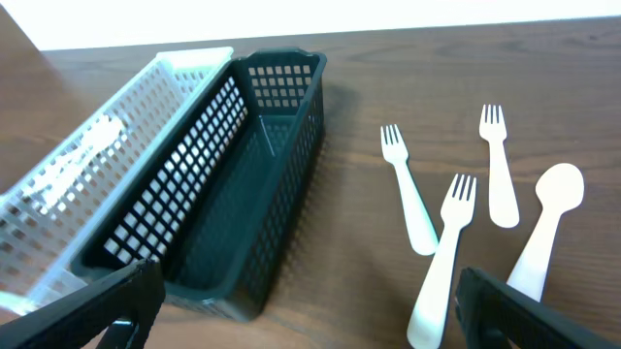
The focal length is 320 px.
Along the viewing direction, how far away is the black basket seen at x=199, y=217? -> 33.4 centimeters.
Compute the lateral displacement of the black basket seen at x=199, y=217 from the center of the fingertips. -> That's 11.6 centimeters left.
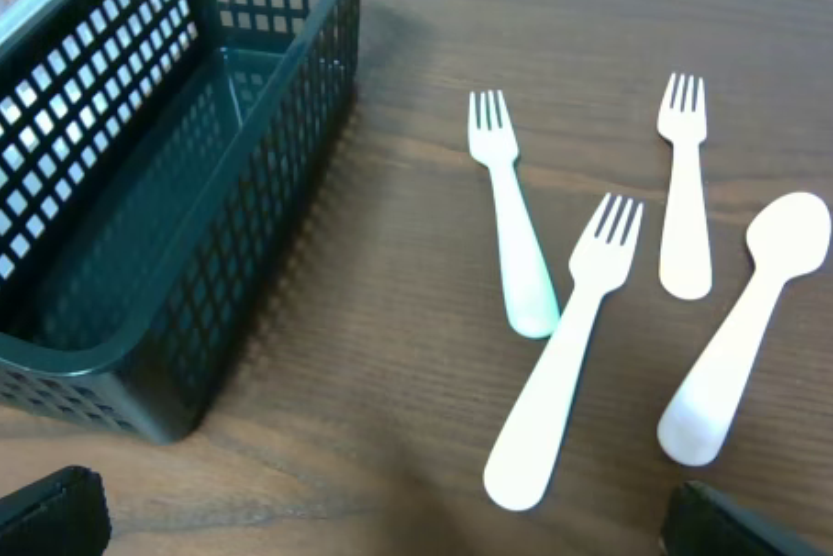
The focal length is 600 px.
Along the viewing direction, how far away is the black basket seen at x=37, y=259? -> 28.0 centimeters.
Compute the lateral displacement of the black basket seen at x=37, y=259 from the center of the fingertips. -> That's 16.3 centimeters left.
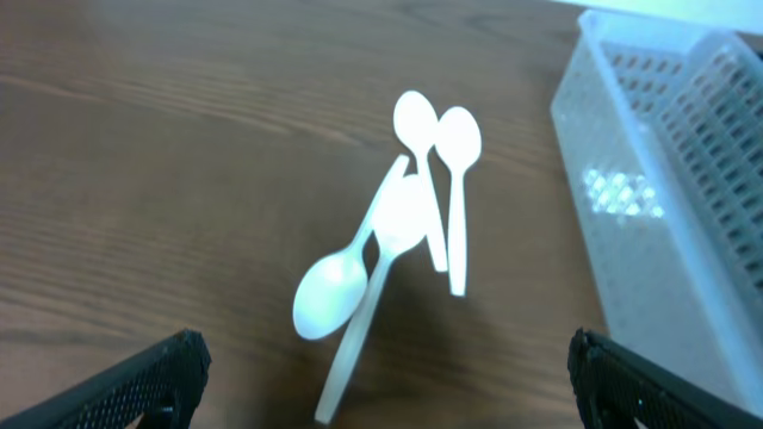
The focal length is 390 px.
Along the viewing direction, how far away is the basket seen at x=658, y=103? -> 35.4 centimeters.
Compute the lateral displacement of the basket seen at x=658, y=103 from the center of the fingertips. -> That's 25.4 centimeters right.
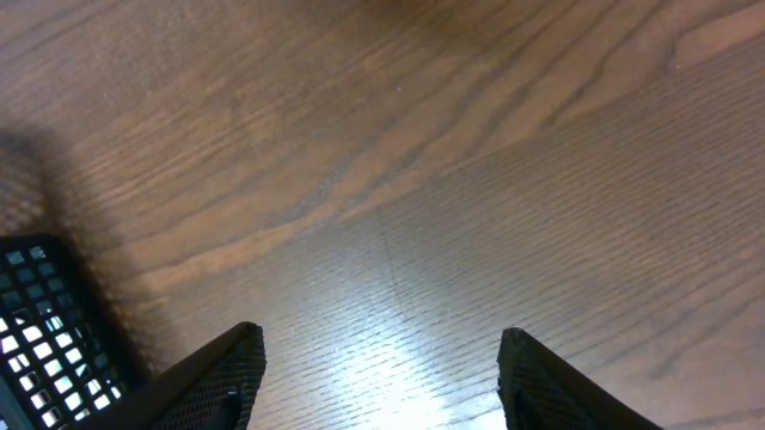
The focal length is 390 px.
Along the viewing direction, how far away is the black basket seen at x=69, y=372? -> 24.3 centimeters.
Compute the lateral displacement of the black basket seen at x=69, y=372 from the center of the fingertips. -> That's 19.6 centimeters left.
